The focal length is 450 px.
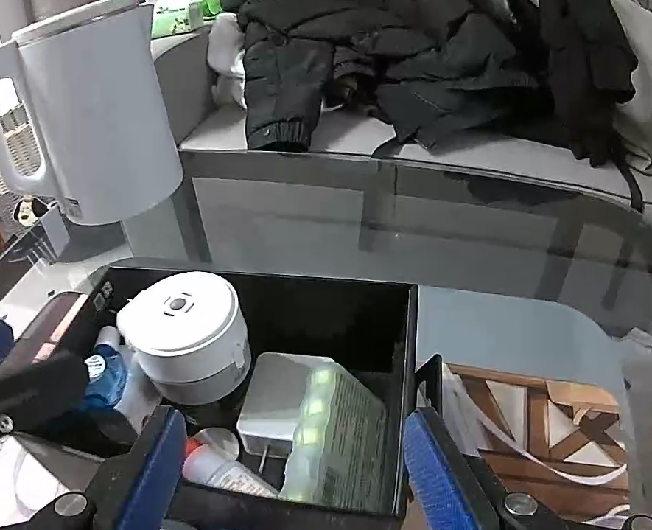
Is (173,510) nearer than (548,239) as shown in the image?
Yes

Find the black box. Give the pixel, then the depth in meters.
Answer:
(410, 353), 0.184 meters

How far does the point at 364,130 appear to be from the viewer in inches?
29.56

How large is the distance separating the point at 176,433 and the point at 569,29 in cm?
75.7

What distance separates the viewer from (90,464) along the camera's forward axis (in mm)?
150

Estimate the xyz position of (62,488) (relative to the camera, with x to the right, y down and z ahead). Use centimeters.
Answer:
(-15.0, 12.5, 20.2)

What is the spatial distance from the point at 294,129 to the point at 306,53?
204 mm

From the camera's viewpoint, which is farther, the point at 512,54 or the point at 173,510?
the point at 512,54

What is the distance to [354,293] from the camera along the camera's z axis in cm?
22.5

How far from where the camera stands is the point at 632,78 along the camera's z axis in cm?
61.1

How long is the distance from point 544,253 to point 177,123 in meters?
0.68

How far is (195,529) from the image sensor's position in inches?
6.88

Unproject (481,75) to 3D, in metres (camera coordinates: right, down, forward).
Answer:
(0.259, -0.316, 0.672)

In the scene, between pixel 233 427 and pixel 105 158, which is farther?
pixel 105 158

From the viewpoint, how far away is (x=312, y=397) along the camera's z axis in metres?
0.20

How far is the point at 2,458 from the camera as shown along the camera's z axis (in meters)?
0.21

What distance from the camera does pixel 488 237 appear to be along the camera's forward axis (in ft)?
1.40

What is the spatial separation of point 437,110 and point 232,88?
0.43 m
